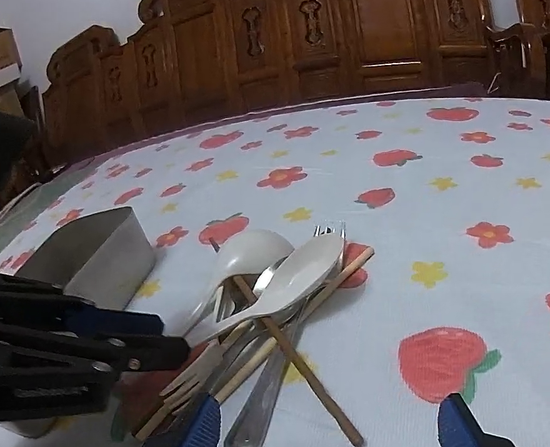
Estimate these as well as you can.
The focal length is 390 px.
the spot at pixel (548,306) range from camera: 17.8 cm
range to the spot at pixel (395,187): 34.5 cm
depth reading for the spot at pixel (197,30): 138.7 cm
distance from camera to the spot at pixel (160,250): 36.5 cm
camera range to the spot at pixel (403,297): 22.0 cm
